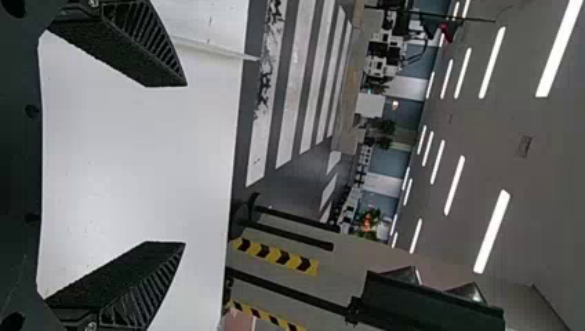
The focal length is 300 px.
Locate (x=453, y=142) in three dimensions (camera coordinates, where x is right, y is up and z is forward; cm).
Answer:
(380.7, 50.8, 706.0)

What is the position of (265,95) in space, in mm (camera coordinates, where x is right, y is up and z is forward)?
(-245, 619, 2711)

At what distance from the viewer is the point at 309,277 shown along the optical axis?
2609mm

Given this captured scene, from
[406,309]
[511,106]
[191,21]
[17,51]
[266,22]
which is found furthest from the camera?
[511,106]

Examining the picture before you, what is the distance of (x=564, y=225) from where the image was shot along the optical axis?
2.521 metres

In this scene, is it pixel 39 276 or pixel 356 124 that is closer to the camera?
pixel 39 276

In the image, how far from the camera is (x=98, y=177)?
38.8 centimetres

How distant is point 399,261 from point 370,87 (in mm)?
7585

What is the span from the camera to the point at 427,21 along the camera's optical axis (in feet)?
18.548

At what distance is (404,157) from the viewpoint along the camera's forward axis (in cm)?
1399.5

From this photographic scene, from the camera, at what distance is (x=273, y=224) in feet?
11.060

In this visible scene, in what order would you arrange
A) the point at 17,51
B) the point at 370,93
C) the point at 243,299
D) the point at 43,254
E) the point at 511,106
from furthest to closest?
the point at 370,93 > the point at 511,106 > the point at 243,299 > the point at 43,254 > the point at 17,51

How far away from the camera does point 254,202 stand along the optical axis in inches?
117.09

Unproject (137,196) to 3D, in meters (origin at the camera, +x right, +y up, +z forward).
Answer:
(-0.240, -0.050, 0.461)

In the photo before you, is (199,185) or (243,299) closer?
(199,185)

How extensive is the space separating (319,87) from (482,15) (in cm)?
516.9

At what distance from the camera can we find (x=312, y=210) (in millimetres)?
6327

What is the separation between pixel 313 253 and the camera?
277.1 centimetres

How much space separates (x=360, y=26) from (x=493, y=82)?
2.700 metres

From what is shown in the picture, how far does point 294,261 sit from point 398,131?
1264.9 cm

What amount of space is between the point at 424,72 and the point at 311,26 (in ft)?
38.099

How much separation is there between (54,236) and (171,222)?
21.7 cm

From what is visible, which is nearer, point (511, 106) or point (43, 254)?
point (43, 254)
